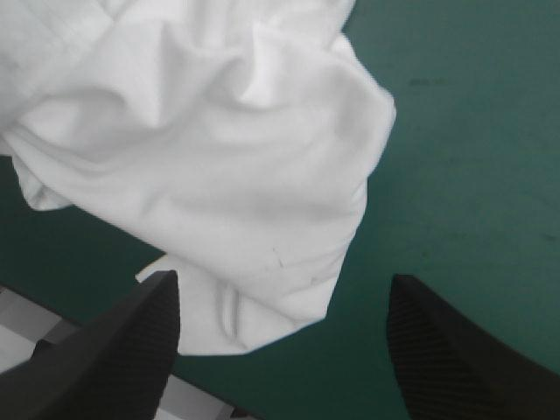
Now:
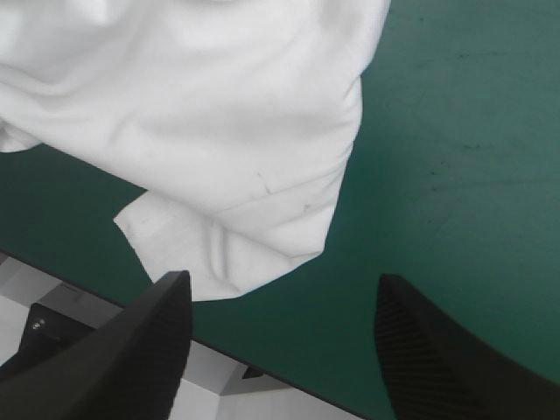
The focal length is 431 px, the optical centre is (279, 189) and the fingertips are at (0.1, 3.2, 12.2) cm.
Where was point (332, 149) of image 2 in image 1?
[338, 233]
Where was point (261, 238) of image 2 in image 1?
[270, 303]
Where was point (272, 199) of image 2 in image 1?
[284, 271]
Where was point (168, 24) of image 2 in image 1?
[205, 122]
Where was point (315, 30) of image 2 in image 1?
[331, 138]
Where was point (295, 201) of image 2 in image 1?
[303, 274]
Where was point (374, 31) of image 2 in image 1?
[380, 143]
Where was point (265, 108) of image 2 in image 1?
[284, 195]
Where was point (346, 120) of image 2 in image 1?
[353, 210]
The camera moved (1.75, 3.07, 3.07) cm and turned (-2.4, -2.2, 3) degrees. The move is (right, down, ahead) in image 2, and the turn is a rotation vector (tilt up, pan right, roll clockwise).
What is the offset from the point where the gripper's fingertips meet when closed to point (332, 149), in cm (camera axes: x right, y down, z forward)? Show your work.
Match in image 1: (338, 233)
Lens distortion: small
Without the rotation = (338, 233) rotated by (2.4, 2.2, -3) degrees = (356, 211)
Disparity in y = 211 - 149 = 62 px
Pixels from centre = 211 - 189 = 22 px
Depth = (focal length · move down - pixels from centre · move ahead) / disparity = (431 · 3.07 - 22 · 3.07) / 62 = (1323.17 - 67.54) / 62 = 1255.63 / 62 = 20.3 cm
Right of the camera = (x - centre x) · depth / focal length = (332 - 279) · 20.3 / 431 = 2.5 cm
Down from the camera = (y - centre y) · depth / focal length = (149 - 189) · 20.3 / 431 = -1.9 cm
From the fingertips = (right, down, depth) - fingertips = (2.5, -1.9, 20.3) - (0.1, 3.2, 12.2) = (2.4, -5.1, 8.1) cm
Is that point where the fingertips would close? no
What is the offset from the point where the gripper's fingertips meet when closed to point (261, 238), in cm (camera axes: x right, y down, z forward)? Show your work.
Match in image 1: (270, 303)
Lens distortion: small
Without the rotation = (270, 303) rotated by (2.4, 2.2, -3) degrees = (292, 284)
Disparity in y = 284 - 238 = 46 px
Pixels from centre = 284 - 189 = 95 px
Depth = (focal length · move down - pixels from centre · move ahead) / disparity = (431 · 3.07 - 95 · 3.07) / 46 = (1323.17 - 291.65) / 46 = 1031.52 / 46 = 22.4 cm
Right of the camera = (x - centre x) · depth / focal length = (261 - 279) · 22.4 / 431 = -0.9 cm
Down from the camera = (y - centre y) · depth / focal length = (238 - 189) · 22.4 / 431 = 2.5 cm
From the fingertips = (right, down, depth) - fingertips = (-0.9, 2.5, 22.4) - (0.1, 3.2, 12.2) = (-1.0, -0.7, 10.2) cm
Is that point where the fingertips would close? no
